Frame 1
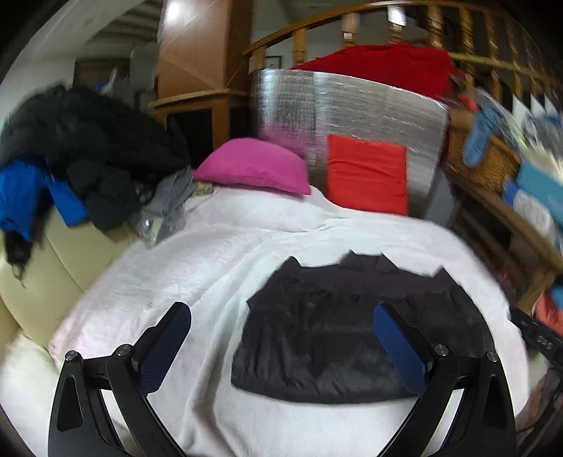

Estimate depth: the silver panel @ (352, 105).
Around 0.856 metres.
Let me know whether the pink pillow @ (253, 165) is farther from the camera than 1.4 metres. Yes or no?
No.
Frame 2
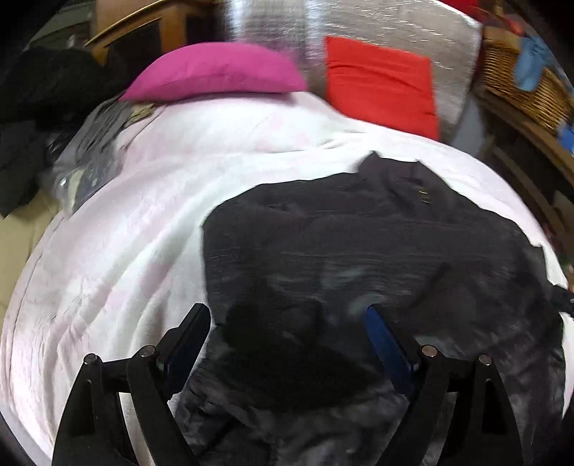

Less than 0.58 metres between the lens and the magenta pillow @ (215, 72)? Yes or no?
Yes.
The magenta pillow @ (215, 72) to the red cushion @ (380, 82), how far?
Around 0.511 metres.
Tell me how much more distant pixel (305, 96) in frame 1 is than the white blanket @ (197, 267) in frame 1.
Around 0.366 metres.
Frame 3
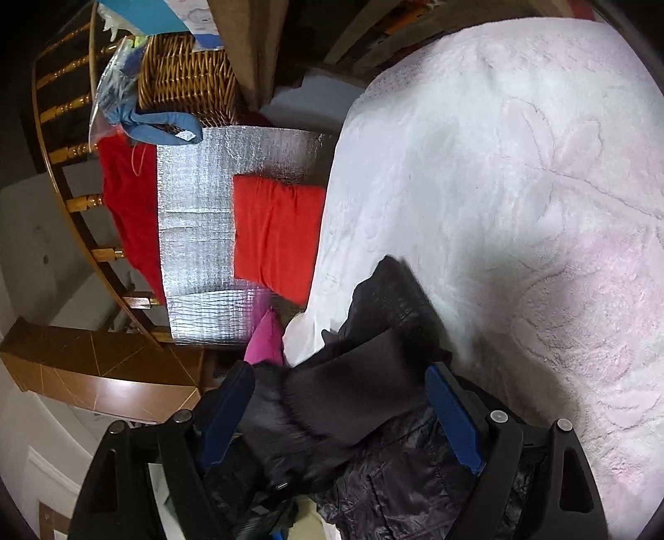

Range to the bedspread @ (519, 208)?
Around 0.140 metres.
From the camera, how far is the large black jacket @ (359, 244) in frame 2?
Around 0.167 metres.
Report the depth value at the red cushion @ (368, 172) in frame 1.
Around 0.884 metres.
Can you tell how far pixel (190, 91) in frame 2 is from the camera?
Around 0.336 metres.
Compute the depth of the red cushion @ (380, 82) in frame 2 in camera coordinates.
Around 0.503 metres.
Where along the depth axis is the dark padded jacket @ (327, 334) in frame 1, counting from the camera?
Around 0.304 metres.
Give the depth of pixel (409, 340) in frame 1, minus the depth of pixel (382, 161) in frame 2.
-0.234 metres.
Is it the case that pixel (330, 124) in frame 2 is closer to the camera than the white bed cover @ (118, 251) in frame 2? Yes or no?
No.
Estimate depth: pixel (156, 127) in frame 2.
Around 0.367 metres.
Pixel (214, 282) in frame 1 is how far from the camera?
Around 0.465 metres.
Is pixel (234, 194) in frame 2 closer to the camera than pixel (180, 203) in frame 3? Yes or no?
Yes.
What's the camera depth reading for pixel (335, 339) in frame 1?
Around 0.294 metres.
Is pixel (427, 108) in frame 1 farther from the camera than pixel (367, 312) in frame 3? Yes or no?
Yes.
